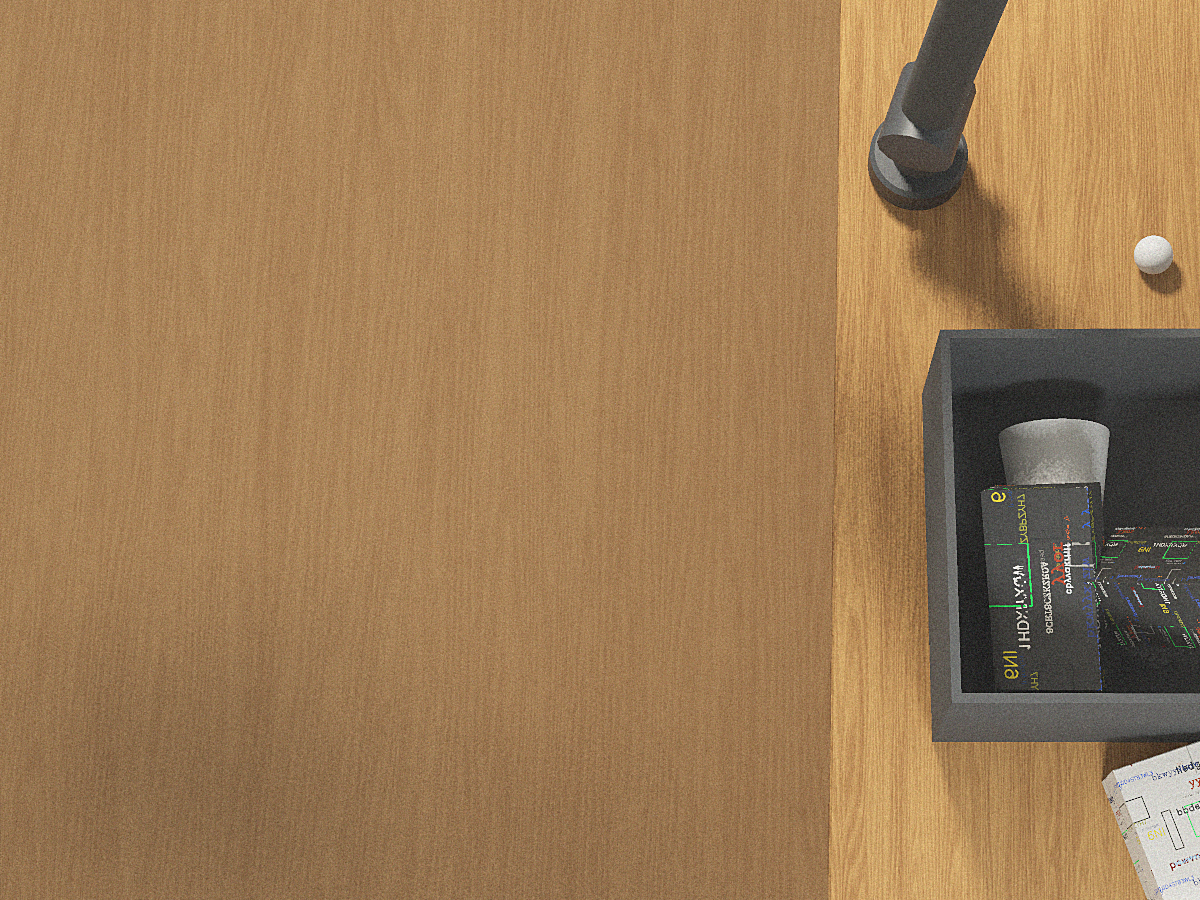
Estimate the camera's range to the point at (1103, 640). Measure in feet. Use a full sentence.

The z-distance from the camera to the point at (1103, 640) is 6.9 feet.

In this photo, does the point at (1196, 622) lie less than 3 feet from the point the shot was taken from?

no

What's the camera depth reading for the box located at (1046, 587) in feet? Use a full sentence.

Along the camera's viewing axis, the box located at (1046, 587) is 6.9 feet out.

Camera-to-ball located at (1153, 254) range in feet? Use a full sentence.

The camera sees the ball located at (1153, 254) at a depth of 7.4 feet.

The point at (1179, 864) vs the point at (373, 255): is the first one farther from the camera?

no

Depth estimate for the point at (965, 399), please. Measure in feet. Use a full sentence.

The point at (965, 399) appears at a camera distance of 7.3 feet.

More than 10 feet between the camera and the point at (925, 10)?

no

